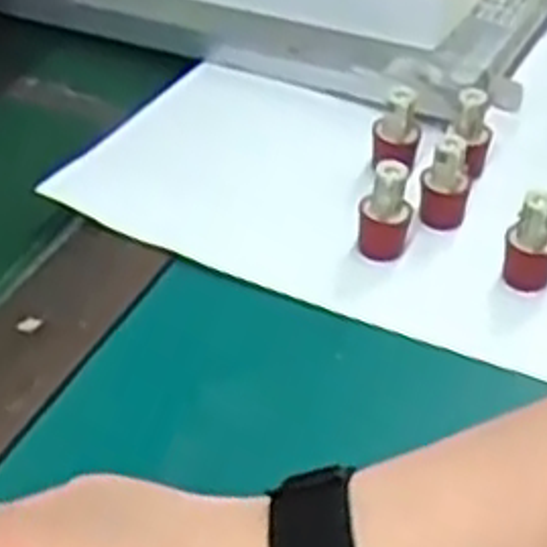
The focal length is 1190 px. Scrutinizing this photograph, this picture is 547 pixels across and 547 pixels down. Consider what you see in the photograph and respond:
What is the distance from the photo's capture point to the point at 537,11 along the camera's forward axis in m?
0.653

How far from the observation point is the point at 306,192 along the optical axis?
56.6 cm

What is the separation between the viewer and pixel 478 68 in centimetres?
60.5

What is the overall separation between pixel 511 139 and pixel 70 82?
9.66 inches

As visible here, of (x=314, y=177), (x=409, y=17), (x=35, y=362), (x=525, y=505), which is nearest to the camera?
(x=525, y=505)

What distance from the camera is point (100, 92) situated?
25.87 inches

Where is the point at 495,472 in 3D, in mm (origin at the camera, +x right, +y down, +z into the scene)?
(56, 50, 297)

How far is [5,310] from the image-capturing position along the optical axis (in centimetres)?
49.8

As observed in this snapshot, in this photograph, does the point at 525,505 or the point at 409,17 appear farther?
the point at 409,17

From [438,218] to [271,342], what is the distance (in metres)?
0.111

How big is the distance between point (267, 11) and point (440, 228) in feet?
0.593

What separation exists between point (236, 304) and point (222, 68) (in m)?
0.193

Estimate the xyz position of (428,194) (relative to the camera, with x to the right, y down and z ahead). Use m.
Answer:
(0.071, -0.036, 0.543)

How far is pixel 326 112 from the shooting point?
2.038 ft

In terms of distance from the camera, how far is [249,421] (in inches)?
18.21

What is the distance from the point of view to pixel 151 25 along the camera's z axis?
658 mm

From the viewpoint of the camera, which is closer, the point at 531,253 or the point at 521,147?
the point at 531,253

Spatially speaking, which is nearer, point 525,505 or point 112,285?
point 525,505

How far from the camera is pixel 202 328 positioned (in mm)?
491

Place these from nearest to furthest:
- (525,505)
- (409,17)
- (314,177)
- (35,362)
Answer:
1. (525,505)
2. (35,362)
3. (314,177)
4. (409,17)

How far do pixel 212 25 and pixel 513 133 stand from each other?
0.175m

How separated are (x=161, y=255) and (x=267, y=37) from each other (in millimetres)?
174

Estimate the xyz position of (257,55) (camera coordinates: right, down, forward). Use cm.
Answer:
(-0.8, -11.7, 64.1)
